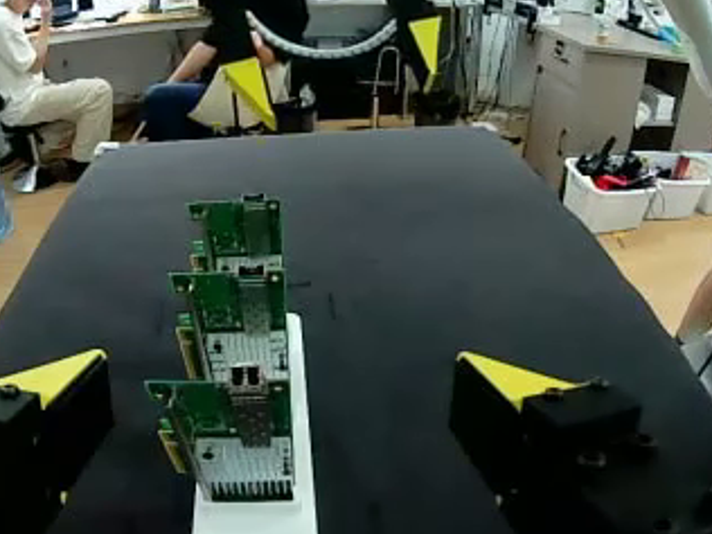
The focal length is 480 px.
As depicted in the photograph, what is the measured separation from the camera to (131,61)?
8.362 ft

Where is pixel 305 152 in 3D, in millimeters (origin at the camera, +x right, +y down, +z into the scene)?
(-76, -175, 707)

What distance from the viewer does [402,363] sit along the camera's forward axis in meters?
0.404

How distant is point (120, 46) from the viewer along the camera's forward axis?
2473 mm

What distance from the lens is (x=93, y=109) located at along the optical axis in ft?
6.363

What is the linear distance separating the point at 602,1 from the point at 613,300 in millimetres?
2812

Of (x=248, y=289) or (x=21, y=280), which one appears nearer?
(x=248, y=289)

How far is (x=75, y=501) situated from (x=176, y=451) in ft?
0.419

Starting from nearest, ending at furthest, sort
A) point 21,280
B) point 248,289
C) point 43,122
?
point 248,289
point 21,280
point 43,122

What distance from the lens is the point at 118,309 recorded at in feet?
1.396

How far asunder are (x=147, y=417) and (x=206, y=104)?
61.99 inches

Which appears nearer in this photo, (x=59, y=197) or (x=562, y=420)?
(x=562, y=420)

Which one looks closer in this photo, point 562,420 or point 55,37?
point 562,420

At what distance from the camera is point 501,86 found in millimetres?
2577

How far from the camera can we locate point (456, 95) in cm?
262.6

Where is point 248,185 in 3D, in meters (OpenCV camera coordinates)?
(-0.145, -0.109, 0.625)

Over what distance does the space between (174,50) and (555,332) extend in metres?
2.854

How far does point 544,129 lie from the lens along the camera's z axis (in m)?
2.045

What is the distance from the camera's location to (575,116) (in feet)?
5.951

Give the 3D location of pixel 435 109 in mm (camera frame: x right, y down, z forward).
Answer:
(481, -890, 2610)

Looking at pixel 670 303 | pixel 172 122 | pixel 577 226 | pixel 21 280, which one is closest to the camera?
pixel 21 280

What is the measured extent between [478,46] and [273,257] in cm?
260.7

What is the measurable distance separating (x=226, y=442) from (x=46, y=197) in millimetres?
2303
